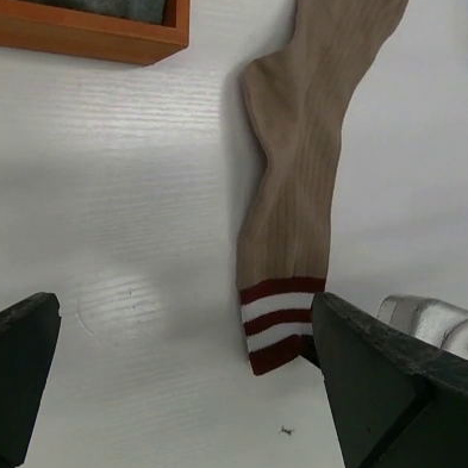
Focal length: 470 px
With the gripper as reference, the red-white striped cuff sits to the right.
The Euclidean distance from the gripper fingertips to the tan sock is 19 cm.
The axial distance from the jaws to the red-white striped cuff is 8 cm.
